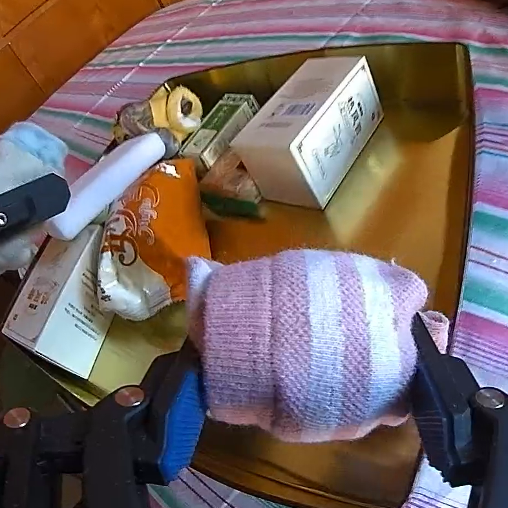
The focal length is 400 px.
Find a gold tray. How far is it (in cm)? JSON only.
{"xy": [410, 163], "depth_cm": 25.2}
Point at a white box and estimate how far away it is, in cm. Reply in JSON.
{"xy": [307, 130], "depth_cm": 21.5}
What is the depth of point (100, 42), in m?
0.800
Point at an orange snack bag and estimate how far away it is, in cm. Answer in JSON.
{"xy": [153, 240], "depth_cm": 20.6}
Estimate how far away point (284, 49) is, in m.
0.405
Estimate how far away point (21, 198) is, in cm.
13.4
